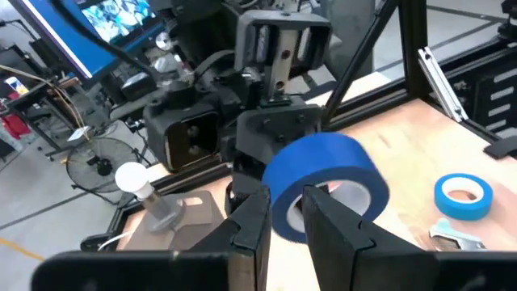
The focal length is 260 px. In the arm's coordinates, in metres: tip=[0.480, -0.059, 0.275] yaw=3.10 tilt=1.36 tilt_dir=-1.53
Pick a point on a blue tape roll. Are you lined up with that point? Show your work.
Blue tape roll: at (464, 210)
Where the gripper would land, going straight down: (286, 197)
Offset right in the image ~ 0.163 m
Offset up in the image ~ 0.147 m (measured in the arm's xy plane; from this camera angle, the point appears below the landing spot)
Image right, in the arm's axes = (cos(yaw), sin(yaw)) = (cos(3.10), sin(3.10)) = (-0.999, 0.042)
Image up, in the arm's axes = (-sin(yaw), cos(yaw)) = (-0.042, -0.999)
Move = offset right * image right + offset up * image up = 0.163 * (-0.999, 0.042) + 0.147 * (-0.042, -0.999) = (-0.169, -0.140) m
New position = tip + move = (0.480, -0.059) + (-0.169, -0.140) = (0.311, -0.199) m
Length of the move = sqrt((-0.169)**2 + (-0.140)**2) = 0.219 m
Lined up (within 0.02 m)? 0.219 >= 0.02, so no
